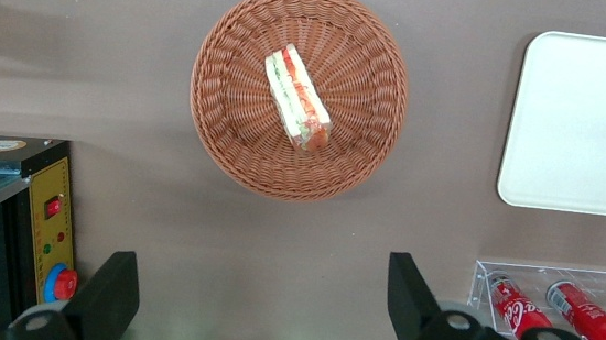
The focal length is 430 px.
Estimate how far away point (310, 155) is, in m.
0.636
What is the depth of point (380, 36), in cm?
56.2
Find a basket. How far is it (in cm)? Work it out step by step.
Position in the image: (229, 106)
Edges: (190, 93), (408, 93)
Apparent size = 408 - 190 = 218 px
True size ≈ 29.4 cm
Depth = focal length · true size / apparent size = 430 · 29.4 / 218 = 58.0 cm
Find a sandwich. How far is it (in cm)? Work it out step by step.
Position in the image: (295, 96)
Edges: (278, 108), (316, 90)
Apparent size = √((316 - 278)² + (108 - 90)²) = 42 px
True size ≈ 5.3 cm
Depth = focal length · true size / apparent size = 430 · 5.3 / 42 = 54.3 cm
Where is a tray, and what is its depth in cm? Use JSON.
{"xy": [583, 127], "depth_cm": 63.6}
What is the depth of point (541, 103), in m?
0.629
